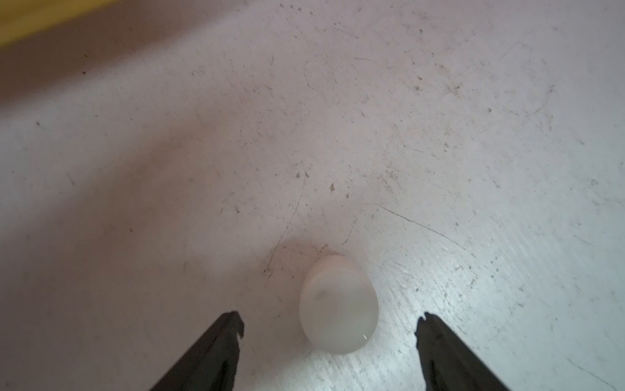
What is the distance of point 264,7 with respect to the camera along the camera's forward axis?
15.5cm

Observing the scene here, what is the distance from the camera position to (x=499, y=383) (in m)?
0.064

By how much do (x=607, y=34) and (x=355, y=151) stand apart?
0.176m

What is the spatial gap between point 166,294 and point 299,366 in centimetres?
7.8

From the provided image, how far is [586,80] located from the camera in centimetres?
14.6

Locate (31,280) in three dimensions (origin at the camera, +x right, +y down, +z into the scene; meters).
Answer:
(-0.146, 0.041, 0.147)

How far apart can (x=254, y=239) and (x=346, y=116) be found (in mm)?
83

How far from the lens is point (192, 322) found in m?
0.143

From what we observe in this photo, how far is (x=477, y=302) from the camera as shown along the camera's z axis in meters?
0.138

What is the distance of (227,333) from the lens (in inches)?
3.59

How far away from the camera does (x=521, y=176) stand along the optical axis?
5.62 inches

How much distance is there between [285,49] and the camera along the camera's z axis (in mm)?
153

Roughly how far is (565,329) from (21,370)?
0.282 meters

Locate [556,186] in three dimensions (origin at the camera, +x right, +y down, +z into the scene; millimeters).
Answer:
(141, -5, 142)

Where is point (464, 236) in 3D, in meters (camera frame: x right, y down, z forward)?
(0.085, 0.021, 0.141)

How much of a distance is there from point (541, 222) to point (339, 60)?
0.476ft

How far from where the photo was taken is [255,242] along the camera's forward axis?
0.145 meters

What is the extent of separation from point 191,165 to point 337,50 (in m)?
0.105
